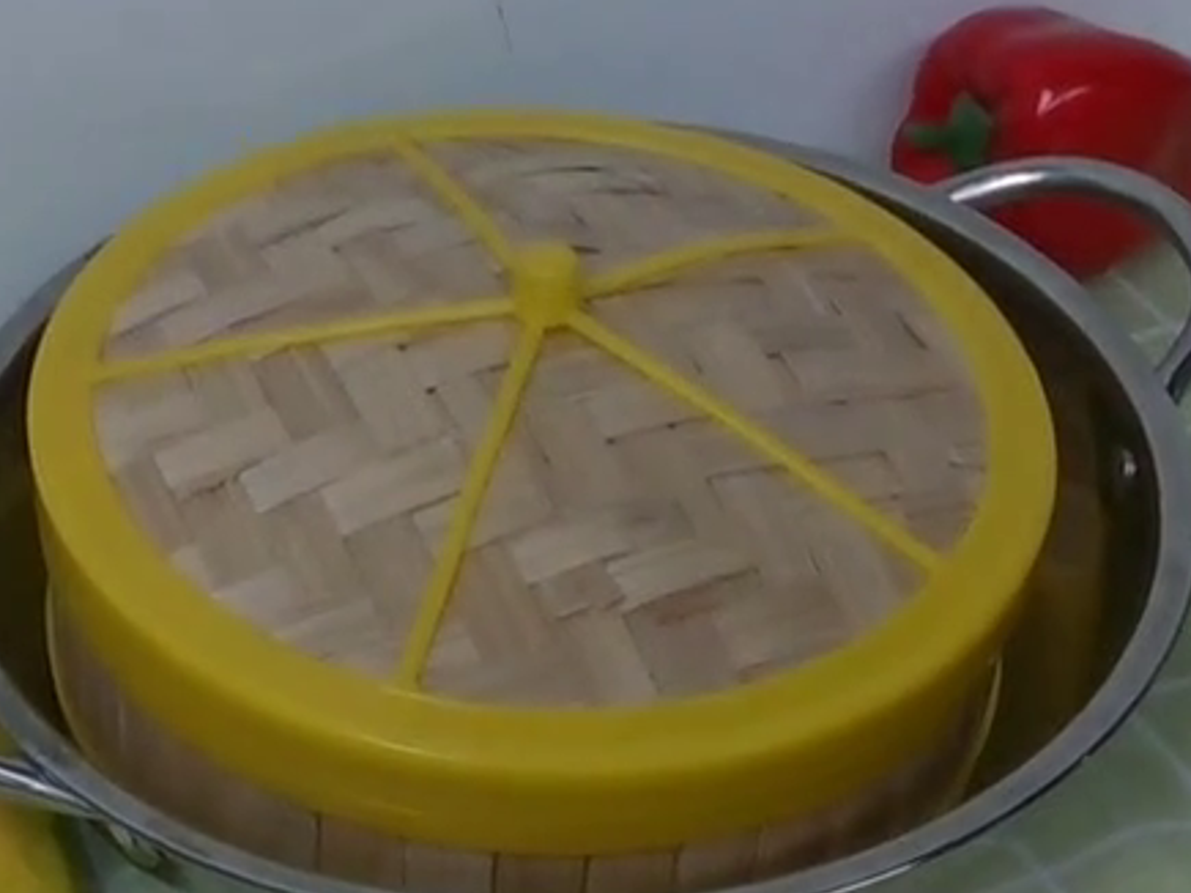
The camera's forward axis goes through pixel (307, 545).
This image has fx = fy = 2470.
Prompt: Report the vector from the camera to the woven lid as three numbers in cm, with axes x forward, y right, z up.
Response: (50.3, 4.9, 2.5)

